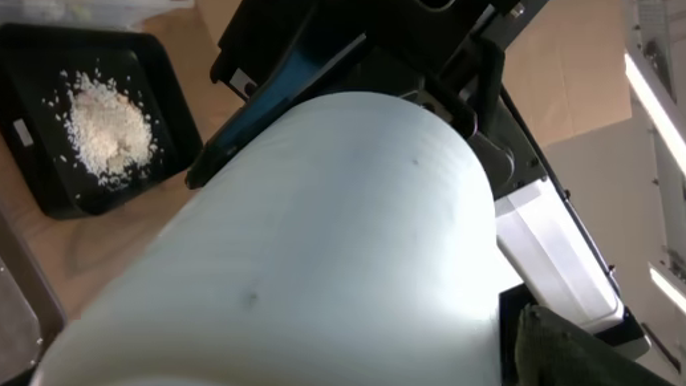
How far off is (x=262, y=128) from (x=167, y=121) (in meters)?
0.573

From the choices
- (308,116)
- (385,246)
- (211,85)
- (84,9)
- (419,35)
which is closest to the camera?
(385,246)

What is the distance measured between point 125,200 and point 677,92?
3.797m

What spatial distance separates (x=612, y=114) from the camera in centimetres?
86.2

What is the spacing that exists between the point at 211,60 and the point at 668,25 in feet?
11.224

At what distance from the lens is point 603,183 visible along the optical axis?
344.4cm

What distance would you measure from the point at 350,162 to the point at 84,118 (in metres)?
0.486

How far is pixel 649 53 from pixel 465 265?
4068mm

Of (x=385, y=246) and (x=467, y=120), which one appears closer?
(x=385, y=246)

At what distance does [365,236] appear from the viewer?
7.1 cm

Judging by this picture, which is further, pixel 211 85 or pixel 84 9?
pixel 211 85

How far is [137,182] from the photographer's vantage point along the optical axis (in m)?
0.530

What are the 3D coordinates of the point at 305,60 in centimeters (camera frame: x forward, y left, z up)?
(12.6, 1.1, 3.9)

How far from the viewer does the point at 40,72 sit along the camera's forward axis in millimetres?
430

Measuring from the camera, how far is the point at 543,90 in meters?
0.832

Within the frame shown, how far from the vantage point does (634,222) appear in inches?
139.26

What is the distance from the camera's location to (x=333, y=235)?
0.069 m

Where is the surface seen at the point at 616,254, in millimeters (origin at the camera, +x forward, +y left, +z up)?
(3648, -2307, -514)

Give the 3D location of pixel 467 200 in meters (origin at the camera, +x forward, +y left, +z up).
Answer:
(0.099, -0.028, -0.002)

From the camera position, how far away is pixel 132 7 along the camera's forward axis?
50.0cm

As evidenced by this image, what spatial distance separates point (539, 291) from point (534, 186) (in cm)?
10.2

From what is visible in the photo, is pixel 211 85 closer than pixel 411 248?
No

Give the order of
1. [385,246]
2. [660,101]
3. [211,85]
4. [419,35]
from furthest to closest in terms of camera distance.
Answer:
1. [660,101]
2. [211,85]
3. [419,35]
4. [385,246]
